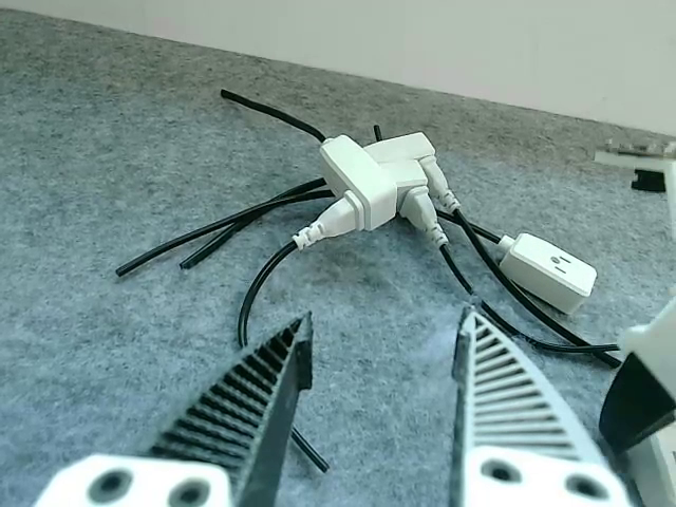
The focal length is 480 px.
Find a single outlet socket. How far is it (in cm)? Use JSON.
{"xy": [547, 270], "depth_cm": 26.3}
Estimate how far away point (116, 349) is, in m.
0.200
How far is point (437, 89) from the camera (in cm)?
43.4
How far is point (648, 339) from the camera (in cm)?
17.6
